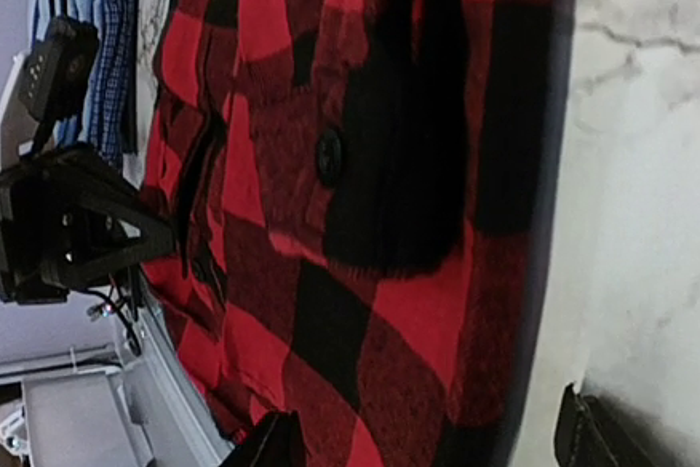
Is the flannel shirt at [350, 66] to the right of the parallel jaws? no
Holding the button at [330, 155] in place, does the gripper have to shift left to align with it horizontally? yes
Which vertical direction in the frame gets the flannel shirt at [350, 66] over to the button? down
